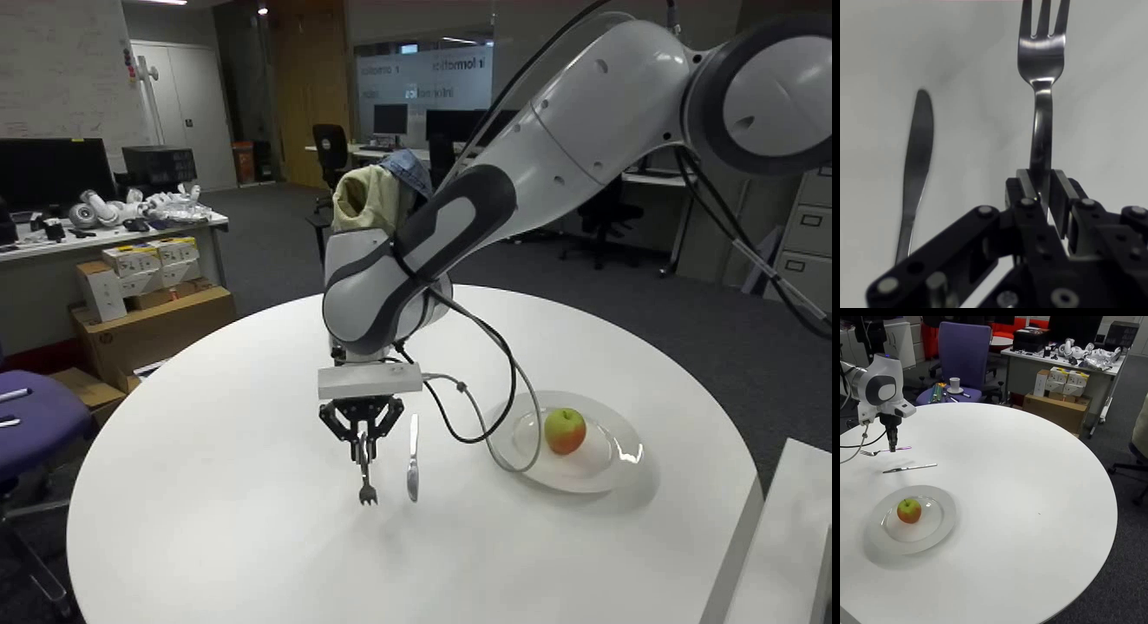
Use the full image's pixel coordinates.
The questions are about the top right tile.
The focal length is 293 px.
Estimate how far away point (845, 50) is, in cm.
19.5
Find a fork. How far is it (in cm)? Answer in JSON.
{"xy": [1042, 64], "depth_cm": 16.4}
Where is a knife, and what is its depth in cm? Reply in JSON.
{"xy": [918, 158], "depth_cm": 20.8}
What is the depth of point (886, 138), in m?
0.21
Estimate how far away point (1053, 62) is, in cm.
16.4
